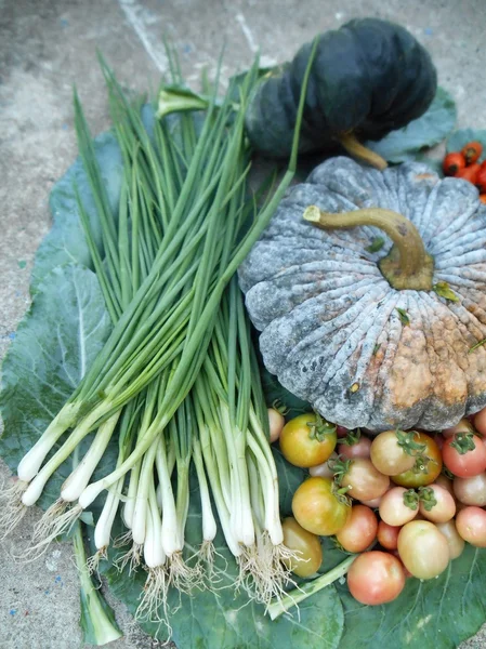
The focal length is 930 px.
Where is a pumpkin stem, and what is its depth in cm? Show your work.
Position in the image: (402, 252)
Edges: (310, 206), (432, 274)
Size in the image = sqrt((432 - 310)**2 + (274 - 206)**2) = 140 px
Actual size ~ 10.6 cm
Distance from the camera = focal length * actual size / size in the image = 930 * 10.6 / 140 = 70.4 cm
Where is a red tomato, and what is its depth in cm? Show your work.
Position in the image: (376, 578)
Edges: (347, 585), (403, 571)
Size in the image = sqrt((403 - 347)**2 + (585 - 571)**2) = 58 px
Actual size ~ 4.4 cm
Distance from the camera = focal length * actual size / size in the image = 930 * 4.4 / 58 = 70.6 cm
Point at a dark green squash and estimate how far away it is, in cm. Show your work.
Position in the image: (343, 90)
Edges: (248, 131), (430, 57)
Size in the image = sqrt((430 - 248)**2 + (131 - 57)**2) = 196 px
Actual size ~ 15.8 cm
Distance from the camera = focal length * actual size / size in the image = 930 * 15.8 / 196 = 75.0 cm
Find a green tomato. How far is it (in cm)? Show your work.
Position in the image: (301, 548)
Edges: (289, 516), (311, 574)
Size in the image = sqrt((311 - 289)**2 + (574 - 516)**2) = 62 px
Actual size ~ 4.8 cm
Distance from the camera = focal length * actual size / size in the image = 930 * 4.8 / 62 = 72.0 cm
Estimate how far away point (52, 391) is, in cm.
72.8
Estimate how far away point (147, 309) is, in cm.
71.6
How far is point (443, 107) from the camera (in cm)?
87.1
